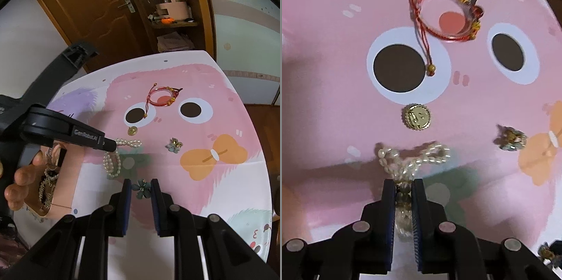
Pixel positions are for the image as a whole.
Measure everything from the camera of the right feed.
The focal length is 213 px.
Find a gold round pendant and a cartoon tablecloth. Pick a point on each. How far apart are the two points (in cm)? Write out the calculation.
Gold round pendant: at (416, 117), depth ≈ 15.8 cm
Cartoon tablecloth: at (332, 37), depth ≈ 15.7 cm
Offset across the image ≈ 9.6 cm
Depth offset = 15.8 - 15.7 = 0.1 cm
Straight-line distance = √(offset across the image² + depth offset²) = √(9.6² + 0.1²) = 9.6 cm
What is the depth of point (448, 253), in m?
0.07
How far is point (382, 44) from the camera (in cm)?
16.2
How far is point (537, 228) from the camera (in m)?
0.17
